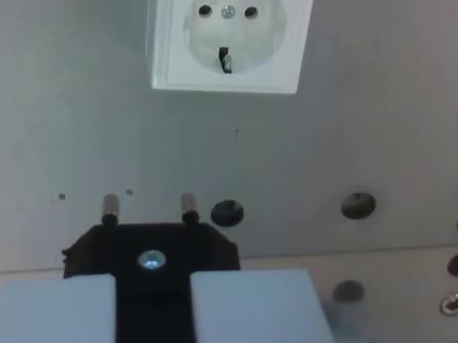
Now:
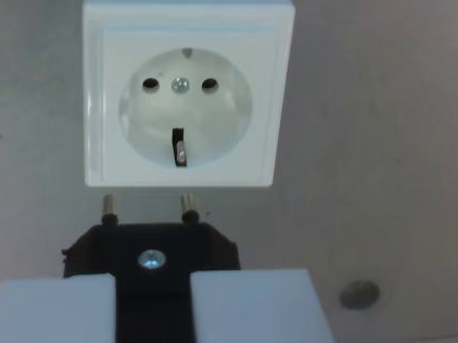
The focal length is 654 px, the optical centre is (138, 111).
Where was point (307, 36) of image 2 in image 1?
out of view
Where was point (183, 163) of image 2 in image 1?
[229, 70]
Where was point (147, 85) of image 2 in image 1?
[201, 11]
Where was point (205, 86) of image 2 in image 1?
[247, 13]
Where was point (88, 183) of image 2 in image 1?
[153, 86]
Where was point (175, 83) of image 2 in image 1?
[224, 10]
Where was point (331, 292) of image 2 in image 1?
[335, 203]
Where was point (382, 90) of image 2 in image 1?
[384, 29]
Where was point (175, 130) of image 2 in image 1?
[221, 49]
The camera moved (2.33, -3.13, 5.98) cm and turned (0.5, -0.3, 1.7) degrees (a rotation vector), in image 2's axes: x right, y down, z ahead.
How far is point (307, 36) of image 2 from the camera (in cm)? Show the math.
Same point in image 1: out of view, so can't triangulate
Estimated depth ≈ 23.9 cm
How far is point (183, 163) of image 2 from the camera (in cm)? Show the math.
Same point in image 1: (229, 70)
Lens distortion: small
With the camera's turn undone = (229, 70) rotated by (-0.5, 0.3, -1.7) degrees = (231, 73)
Parallax in y = 73 - 163 = -90 px
Pixels from centre = 73 - 111 = -38 px
Depth = (focal length · move down - pixels from centre · move ahead) / parallax = (654 · (-3.13) - (-38) · 5.98) / (-90) = (-2047.02 - (-227.24)) / (-90) = -1819.78 / (-90) = 20.2 cm
